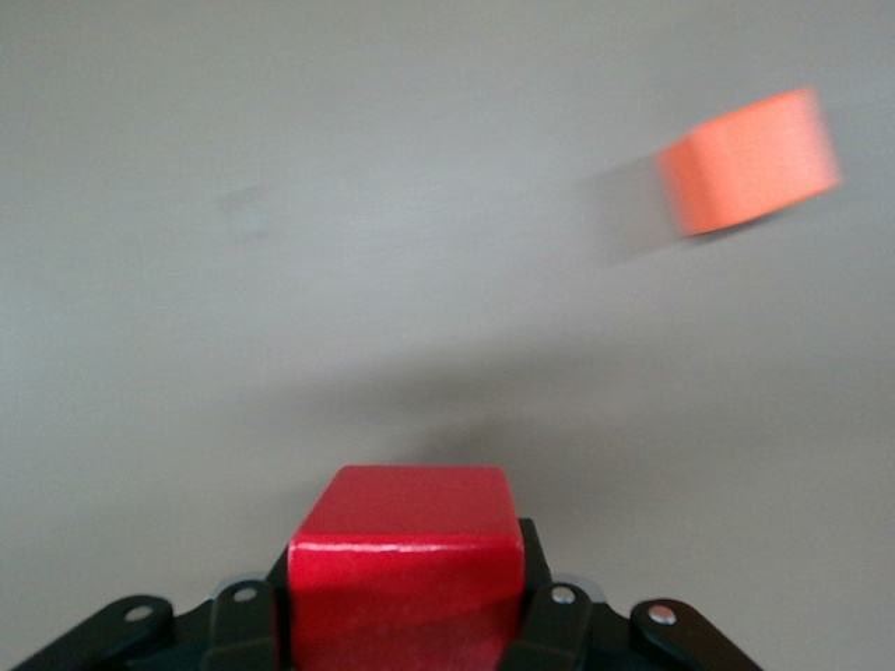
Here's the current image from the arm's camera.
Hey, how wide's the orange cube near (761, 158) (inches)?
2.1 in
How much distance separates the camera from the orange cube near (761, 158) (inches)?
10.1 in
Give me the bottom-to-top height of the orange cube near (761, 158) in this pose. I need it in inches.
1.7 in
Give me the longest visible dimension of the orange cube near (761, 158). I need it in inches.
3.7 in
